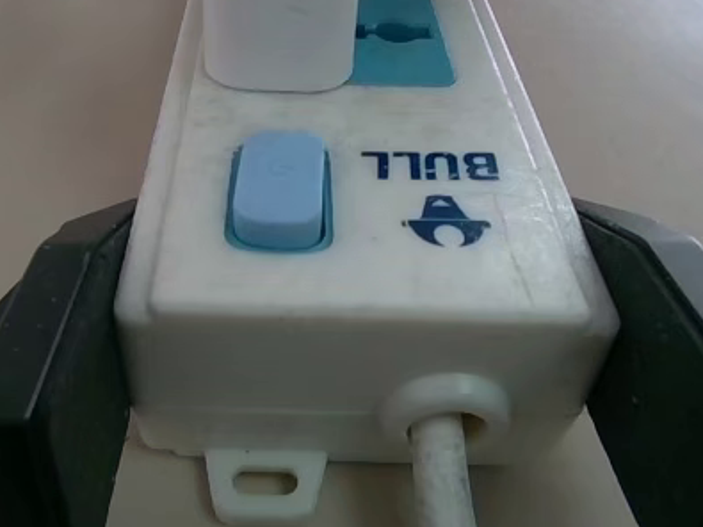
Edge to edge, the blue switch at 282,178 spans 1 centimeter.
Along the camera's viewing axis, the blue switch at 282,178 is 9 centimeters out.
